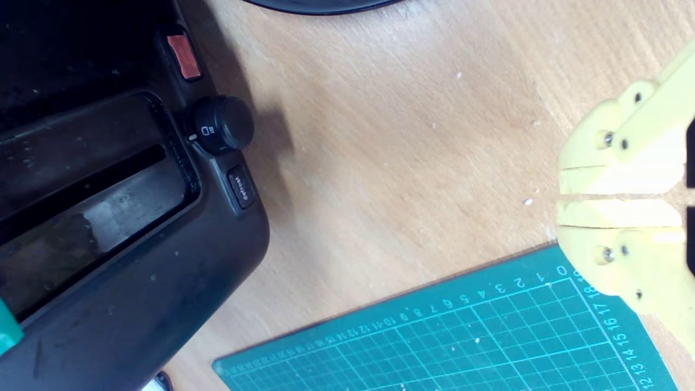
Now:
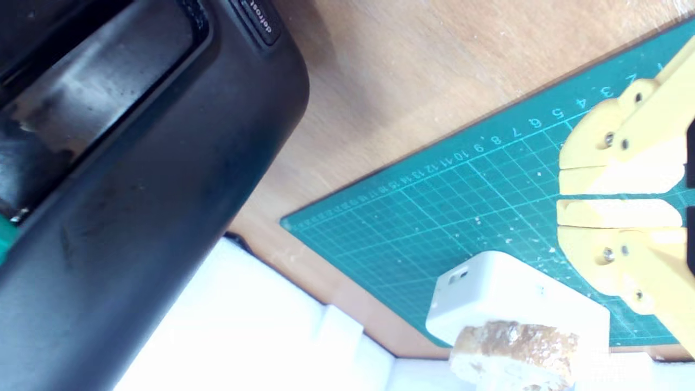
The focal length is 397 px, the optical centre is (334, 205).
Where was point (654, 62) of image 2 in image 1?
[532, 269]
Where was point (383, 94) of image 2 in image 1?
[329, 258]
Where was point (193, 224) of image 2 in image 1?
[142, 352]
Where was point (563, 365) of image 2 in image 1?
out of view
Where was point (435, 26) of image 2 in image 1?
[373, 216]
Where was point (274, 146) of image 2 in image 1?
[229, 289]
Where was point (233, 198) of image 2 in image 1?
[182, 332]
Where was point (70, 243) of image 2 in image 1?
[40, 353]
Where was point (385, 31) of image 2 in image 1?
[337, 212]
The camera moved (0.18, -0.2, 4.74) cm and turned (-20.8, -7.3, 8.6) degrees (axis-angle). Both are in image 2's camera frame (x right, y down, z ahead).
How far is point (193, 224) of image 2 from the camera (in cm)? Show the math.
In image 1: (142, 352)
Lens distortion: small
With the camera's turn undone = (142, 352) rotated by (20.8, 7.3, -8.6) degrees = (223, 219)
Shift in x = 223 - 193 = 30 px
Pixels from centre = 223 - 334 = -111 px
Depth = (focal length × move right - pixels from centre × move ahead) / shift = (397 × 0.18 - (-111) × 4.74) / 30 = (71.46 - (-526.14)) / 30 = 597.6 / 30 = 19.9 cm
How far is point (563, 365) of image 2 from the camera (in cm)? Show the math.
In image 1: out of view, so can't triangulate
Depth ≈ 29.0 cm
